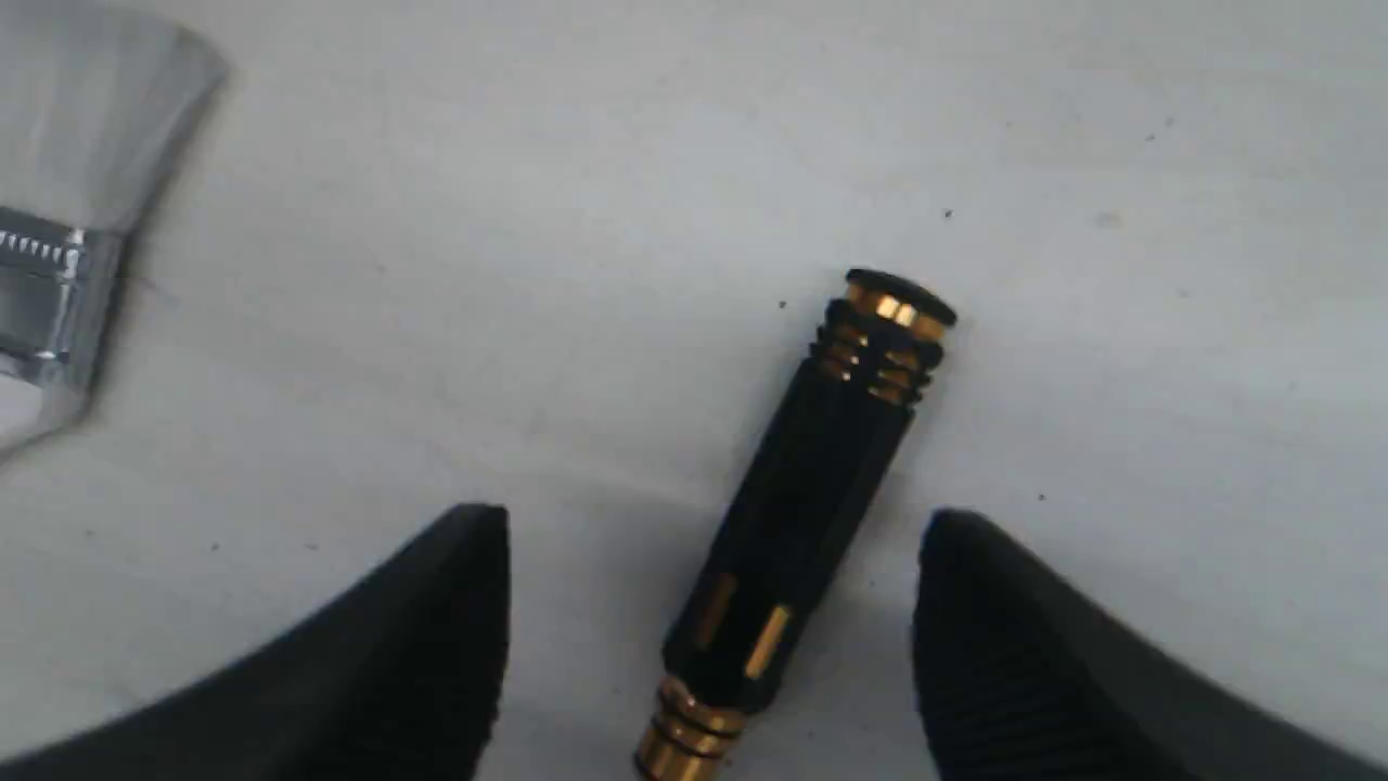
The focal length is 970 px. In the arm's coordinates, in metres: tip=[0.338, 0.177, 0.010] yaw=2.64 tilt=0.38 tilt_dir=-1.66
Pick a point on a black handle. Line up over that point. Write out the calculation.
Black handle: at (809, 488)
Where the gripper would land: (732, 545)
Offset right in the image ≈ 0.011 m
Offset up in the image ≈ 0.009 m
Image right, in the arm's axes = (cos(yaw), sin(yaw)) = (cos(2.64), sin(2.64)) = (-0.877, 0.481)
Image up, in the arm's axes = (-sin(yaw), cos(yaw)) = (-0.481, -0.877)
Move = offset right × image right + offset up × image up = 0.011 × (-0.877, 0.481) + 0.009 × (-0.481, -0.877) = (-0.014, -0.003) m
New position = tip + move = (0.338, 0.177) + (-0.014, -0.003) = (0.324, 0.174) m
Distance to move = √((-0.014)² + (-0.003)²) = 0.014 m
Lined up already (within 0.02 m)? 0.014 < 0.02, so yes
